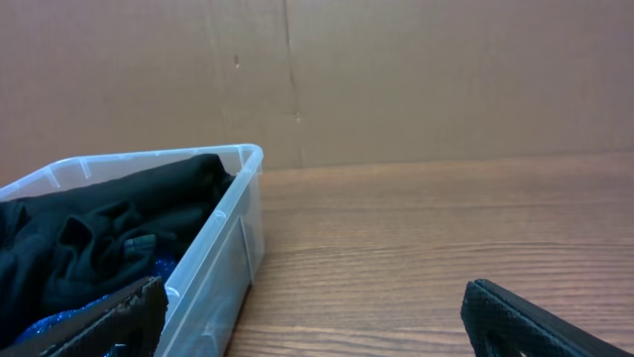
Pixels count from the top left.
**How far ahead, along the approach direction, is the black cloth at 84,234 from the gripper fingers, in mm?**
Approximately 101 mm.

**What lateral correction lines the TCP up with the black cloth at 84,234, in mm?**
Something like 151 mm left.

